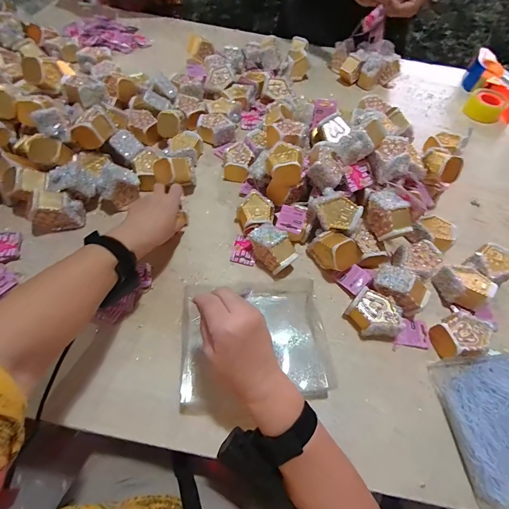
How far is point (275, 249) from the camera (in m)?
0.488
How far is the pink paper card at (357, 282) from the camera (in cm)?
51.8
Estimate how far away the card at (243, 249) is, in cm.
54.8
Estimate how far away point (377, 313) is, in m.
0.454
